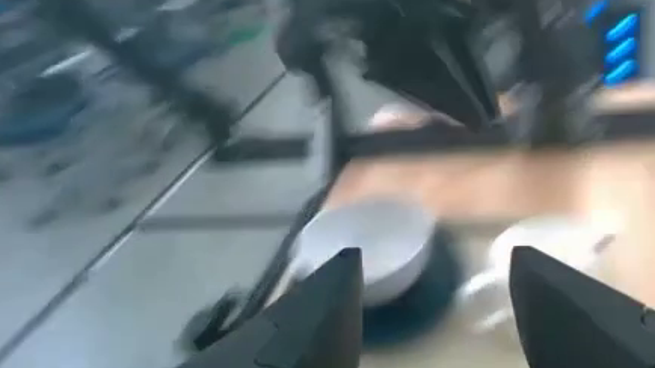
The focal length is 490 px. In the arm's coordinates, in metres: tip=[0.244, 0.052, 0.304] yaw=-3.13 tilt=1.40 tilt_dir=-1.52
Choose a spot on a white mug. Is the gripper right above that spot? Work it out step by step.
White mug: pixel (574, 242)
Spot straight below the gripper: below the picture
Error right in the picture ≈ 0.105 m
Error up in the picture ≈ 0.274 m
Picture right, in the arm's axes = (cos(yaw), sin(yaw)) = (cos(-3.13), sin(-3.13)) = (-1.000, -0.012)
Picture up, in the arm's axes = (-sin(yaw), cos(yaw)) = (0.012, -1.000)
Move = error right × picture right + error up × picture up = 0.105 × (-1.000, -0.012) + 0.274 × (0.012, -1.000) = (-0.102, -0.275) m
Goal = tip + move = (0.244, 0.052) + (-0.102, -0.275) = (0.142, -0.223) m
Distance to move = √((-0.102)² + (-0.275)²) = 0.293 m
Lined up (within 0.02 m)? 0.293 ≥ 0.02, so no
